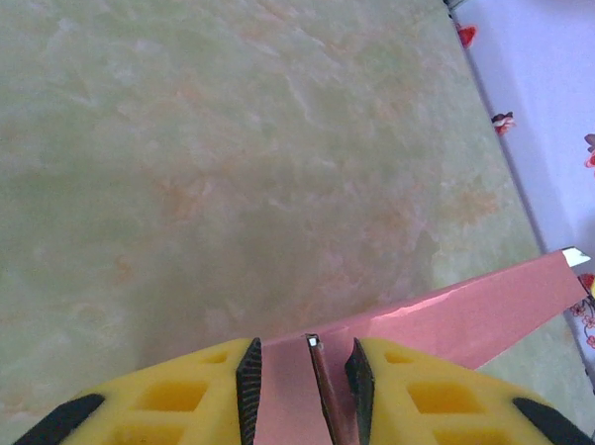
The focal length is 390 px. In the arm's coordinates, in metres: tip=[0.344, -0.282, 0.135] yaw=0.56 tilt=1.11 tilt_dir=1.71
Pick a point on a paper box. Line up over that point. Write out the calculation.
Paper box: pixel (459, 317)
Spot straight below the gripper: (305, 333)
Error right in the image ≈ 0.064 m
Error up in the image ≈ 0.011 m
Image right, in the arm's axes = (cos(yaw), sin(yaw)) = (cos(0.56), sin(0.56)) = (0.847, 0.531)
Image up, in the arm's axes = (-sin(yaw), cos(yaw)) = (-0.531, 0.847)
Move = error right × image right + error up × image up = 0.064 × (0.847, 0.531) + 0.011 × (-0.531, 0.847) = (0.048, 0.043) m
Target = tip + move = (0.344, -0.282) + (0.048, 0.043) = (0.392, -0.239) m
Distance to move = √(0.048² + 0.043²) = 0.064 m
Lined up before the move (within 0.02 m)? 0.064 ≥ 0.02, so no
